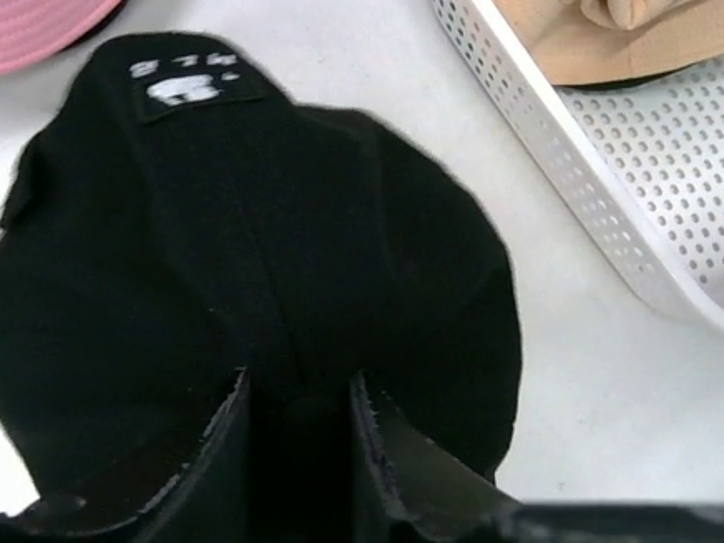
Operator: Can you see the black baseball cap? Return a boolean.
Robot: true
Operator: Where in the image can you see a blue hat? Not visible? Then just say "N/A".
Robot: N/A
